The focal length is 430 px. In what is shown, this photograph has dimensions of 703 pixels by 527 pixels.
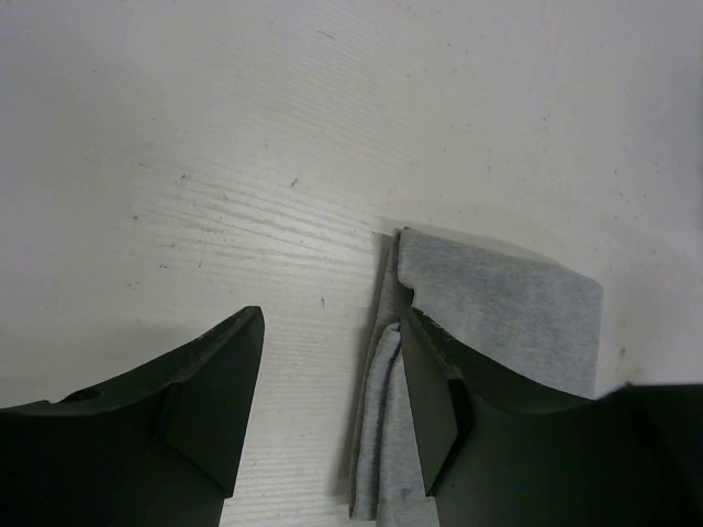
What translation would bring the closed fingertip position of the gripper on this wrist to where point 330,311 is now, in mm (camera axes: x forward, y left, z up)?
(83, 2, -6)

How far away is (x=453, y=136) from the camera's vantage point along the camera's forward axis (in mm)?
280

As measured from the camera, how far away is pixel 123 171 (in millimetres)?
185

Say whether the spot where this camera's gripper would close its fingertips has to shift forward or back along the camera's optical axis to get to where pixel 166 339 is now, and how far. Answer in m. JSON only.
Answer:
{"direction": "forward", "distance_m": 0.043}

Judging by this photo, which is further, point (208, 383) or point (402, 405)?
point (402, 405)

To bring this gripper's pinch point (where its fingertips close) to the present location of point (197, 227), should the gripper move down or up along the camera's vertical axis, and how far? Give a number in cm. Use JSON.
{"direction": "up", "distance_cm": 3.6}

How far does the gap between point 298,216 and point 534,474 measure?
18.5 centimetres

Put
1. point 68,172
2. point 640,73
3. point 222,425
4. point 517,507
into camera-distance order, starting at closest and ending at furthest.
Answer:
point 517,507, point 222,425, point 68,172, point 640,73

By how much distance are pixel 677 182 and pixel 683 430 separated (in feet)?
1.713

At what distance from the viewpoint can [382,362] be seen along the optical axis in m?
0.237

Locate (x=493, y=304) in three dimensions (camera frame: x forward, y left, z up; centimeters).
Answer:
(26.3, -9.3, -2.2)

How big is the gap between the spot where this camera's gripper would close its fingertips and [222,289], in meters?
0.077

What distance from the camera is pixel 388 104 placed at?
255mm

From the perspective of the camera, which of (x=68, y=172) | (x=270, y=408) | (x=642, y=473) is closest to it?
(x=642, y=473)

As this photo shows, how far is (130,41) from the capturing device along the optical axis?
7.37 inches

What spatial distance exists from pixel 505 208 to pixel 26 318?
0.931 feet

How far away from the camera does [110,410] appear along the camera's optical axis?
0.200 feet

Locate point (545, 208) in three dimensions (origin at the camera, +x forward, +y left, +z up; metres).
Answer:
(0.326, -0.155, 0.047)

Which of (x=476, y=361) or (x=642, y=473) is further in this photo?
(x=476, y=361)

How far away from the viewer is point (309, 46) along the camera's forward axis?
0.230m

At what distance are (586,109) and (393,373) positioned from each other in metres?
0.287

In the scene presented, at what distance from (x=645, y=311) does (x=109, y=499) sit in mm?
462

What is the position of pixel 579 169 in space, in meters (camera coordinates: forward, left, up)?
(0.350, -0.194, 0.082)

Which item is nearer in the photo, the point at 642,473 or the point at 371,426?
the point at 642,473

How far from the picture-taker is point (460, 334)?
25.7 centimetres

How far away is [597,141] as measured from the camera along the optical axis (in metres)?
0.363

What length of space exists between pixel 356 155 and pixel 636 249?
1.003ft
